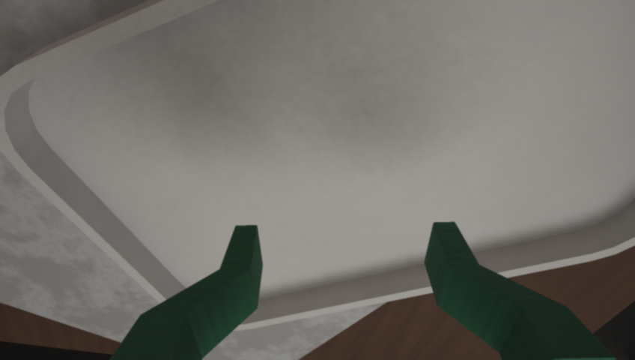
Side offset from my fingertips to the point at <39, 79>?
A) left 11.9 centimeters B) right 11.9 centimeters
A
Side offset from my fingertips to the point at <56, 88>?
A) right 11.4 centimeters B) left 11.4 centimeters
B
Side offset from my fingertips to the point at <67, 62>?
A) left 9.5 centimeters B) right 9.5 centimeters
A
Given the gripper's current pointing direction, how far ahead of the fingertips is the tray at pixel <335, 139>?
A) 7.5 centimeters B) 4.7 centimeters
B
what depth is the point at <67, 62> at
A) 13.2 centimeters B) 8.8 centimeters C) 20.0 centimeters
A
how far do I still have to push forward to be even with the point at <56, 88>
A) 4.9 centimeters B) 1.5 centimeters C) 2.7 centimeters
A
